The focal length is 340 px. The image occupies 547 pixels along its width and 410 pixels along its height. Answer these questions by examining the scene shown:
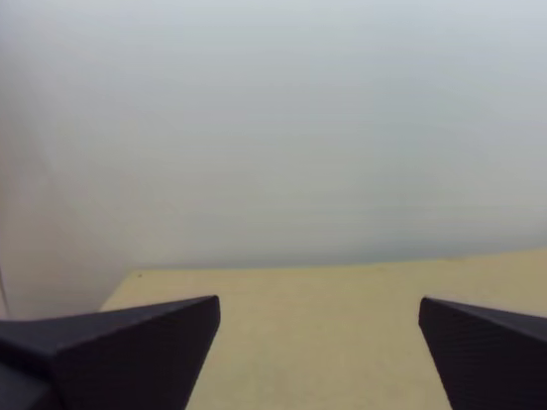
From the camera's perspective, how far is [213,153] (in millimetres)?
577

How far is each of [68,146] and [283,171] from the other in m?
0.412

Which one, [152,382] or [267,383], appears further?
[267,383]

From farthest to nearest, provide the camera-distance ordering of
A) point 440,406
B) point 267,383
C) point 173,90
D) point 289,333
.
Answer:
point 173,90 > point 289,333 > point 267,383 > point 440,406

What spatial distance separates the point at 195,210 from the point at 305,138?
22.8cm

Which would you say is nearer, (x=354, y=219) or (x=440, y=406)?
(x=440, y=406)

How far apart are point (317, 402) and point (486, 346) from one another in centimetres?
25.3

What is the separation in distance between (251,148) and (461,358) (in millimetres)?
530

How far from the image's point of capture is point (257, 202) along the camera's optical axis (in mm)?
597

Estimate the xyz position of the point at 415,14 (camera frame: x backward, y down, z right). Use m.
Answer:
(-0.538, -0.369, 0.257)

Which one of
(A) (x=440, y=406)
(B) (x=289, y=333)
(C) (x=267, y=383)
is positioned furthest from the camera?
(B) (x=289, y=333)

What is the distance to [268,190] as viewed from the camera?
1.948ft

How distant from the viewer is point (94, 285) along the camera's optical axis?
1.996 feet

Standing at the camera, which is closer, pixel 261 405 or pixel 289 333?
pixel 261 405

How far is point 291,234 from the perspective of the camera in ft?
2.007

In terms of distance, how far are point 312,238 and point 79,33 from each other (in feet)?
1.964

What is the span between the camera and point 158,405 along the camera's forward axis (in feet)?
0.226

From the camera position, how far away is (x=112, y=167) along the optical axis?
22.44 inches

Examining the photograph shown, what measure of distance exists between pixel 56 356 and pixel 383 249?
0.639m

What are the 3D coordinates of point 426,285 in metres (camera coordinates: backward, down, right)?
(-0.484, 0.126, 0.237)

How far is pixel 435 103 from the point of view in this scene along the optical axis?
57.6 cm

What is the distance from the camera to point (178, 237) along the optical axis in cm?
60.0

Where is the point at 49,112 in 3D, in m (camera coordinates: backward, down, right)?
(-0.541, -0.180, -0.439)
